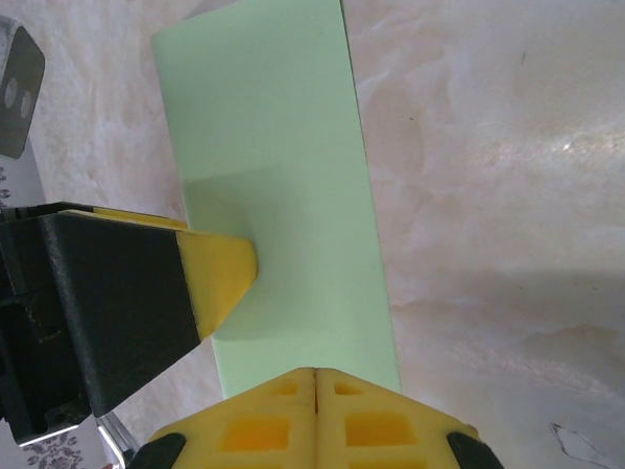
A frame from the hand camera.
For this image, determine the depth of the spot at (154, 234). [meters]
Answer: Around 0.121 metres.
how far away is the spot at (98, 364) from the camera in this shot
[meters]
Answer: That's 0.116 metres.
Between the spot at (316, 332) and the spot at (154, 409), which is nearer the lens?
Answer: The spot at (316, 332) is in front.
What's the depth to the spot at (387, 232), in meters?
Answer: Approximately 0.122 metres.
